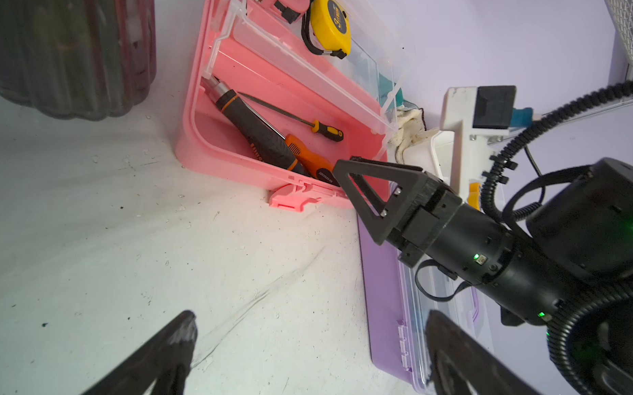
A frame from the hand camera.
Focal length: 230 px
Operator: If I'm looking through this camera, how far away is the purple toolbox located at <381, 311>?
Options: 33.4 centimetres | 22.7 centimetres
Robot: 33.4 centimetres
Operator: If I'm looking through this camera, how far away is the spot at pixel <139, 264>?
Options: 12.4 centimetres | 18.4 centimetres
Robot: 18.4 centimetres
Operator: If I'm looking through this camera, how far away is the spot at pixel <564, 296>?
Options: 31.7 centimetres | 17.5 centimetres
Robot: 17.5 centimetres
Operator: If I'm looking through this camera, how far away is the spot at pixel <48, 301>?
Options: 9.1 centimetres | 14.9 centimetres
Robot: 14.9 centimetres
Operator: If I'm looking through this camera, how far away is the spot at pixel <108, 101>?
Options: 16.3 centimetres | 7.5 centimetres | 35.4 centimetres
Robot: 16.3 centimetres
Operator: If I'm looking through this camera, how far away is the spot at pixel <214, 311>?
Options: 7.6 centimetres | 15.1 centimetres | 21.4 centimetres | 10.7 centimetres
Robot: 21.4 centimetres
